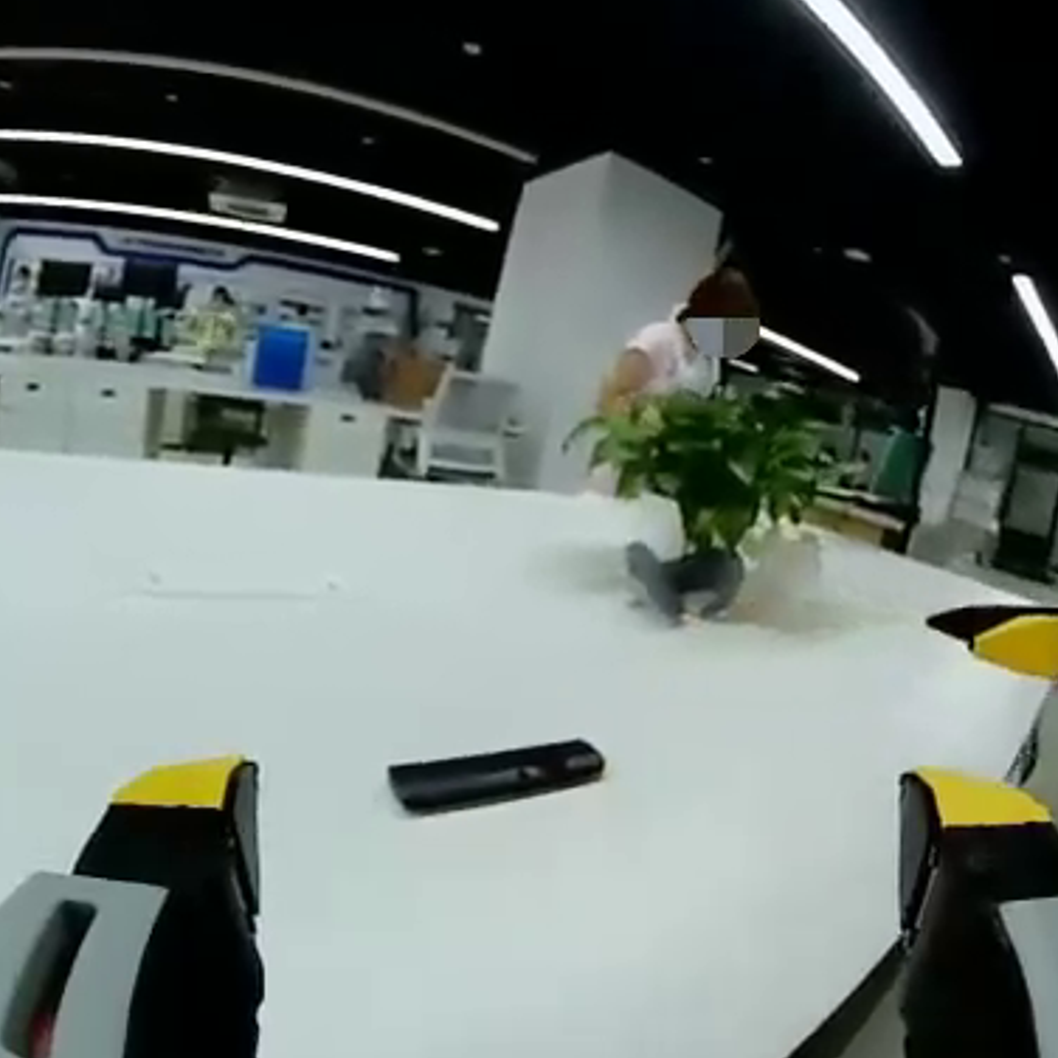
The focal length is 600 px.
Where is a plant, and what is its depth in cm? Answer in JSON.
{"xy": [741, 462], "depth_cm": 76.8}
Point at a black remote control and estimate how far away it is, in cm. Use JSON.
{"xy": [465, 780], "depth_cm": 32.9}
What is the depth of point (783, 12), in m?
1.580
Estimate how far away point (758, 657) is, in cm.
66.6
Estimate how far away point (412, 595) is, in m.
0.645
